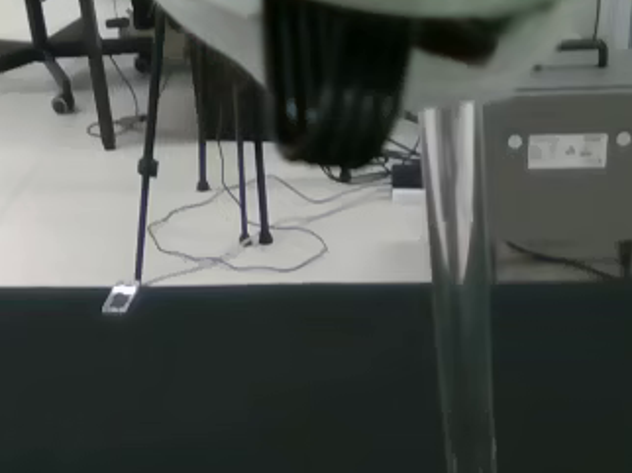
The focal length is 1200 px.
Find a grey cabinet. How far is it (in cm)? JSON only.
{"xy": [599, 156], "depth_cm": 214.8}
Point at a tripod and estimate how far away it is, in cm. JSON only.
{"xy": [203, 169], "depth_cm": 291.0}
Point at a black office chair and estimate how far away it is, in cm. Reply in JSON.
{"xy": [36, 18], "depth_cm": 335.2}
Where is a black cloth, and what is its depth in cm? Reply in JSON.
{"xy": [12, 456], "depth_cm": 70.9}
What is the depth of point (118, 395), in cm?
75.6
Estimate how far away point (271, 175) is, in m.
2.889
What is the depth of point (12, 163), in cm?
300.7
